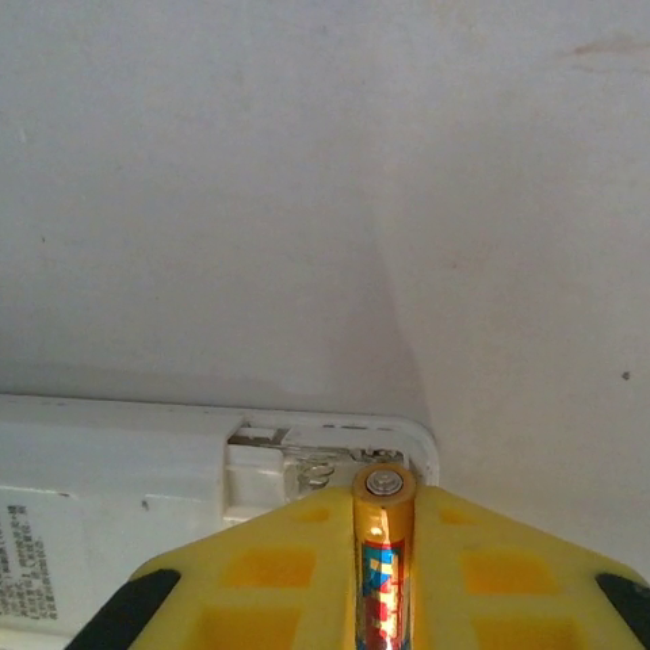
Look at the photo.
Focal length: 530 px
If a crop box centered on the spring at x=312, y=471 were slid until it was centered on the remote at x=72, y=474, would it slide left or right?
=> left
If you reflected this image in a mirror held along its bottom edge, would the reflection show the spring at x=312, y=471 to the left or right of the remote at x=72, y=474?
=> right
